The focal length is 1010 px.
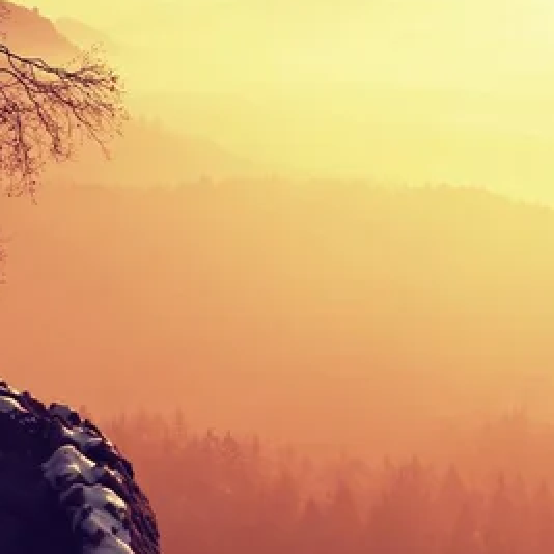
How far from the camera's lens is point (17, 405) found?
861 inches

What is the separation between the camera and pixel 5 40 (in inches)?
727

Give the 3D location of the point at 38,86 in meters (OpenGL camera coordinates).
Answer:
(-4.16, 3.38, -18.20)

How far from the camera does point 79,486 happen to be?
2043cm

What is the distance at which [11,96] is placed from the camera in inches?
718

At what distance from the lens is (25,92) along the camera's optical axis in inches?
717

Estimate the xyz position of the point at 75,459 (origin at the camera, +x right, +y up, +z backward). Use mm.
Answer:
(-3977, -3619, -21233)

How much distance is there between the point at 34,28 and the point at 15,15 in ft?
7.89

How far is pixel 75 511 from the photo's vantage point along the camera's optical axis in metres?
20.1

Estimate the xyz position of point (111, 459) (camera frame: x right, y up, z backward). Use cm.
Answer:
(-349, -386, -2253)

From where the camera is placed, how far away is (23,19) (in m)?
18.1

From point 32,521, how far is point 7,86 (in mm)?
8198

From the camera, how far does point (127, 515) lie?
20.7 metres

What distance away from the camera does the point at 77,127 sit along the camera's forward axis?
1824 cm
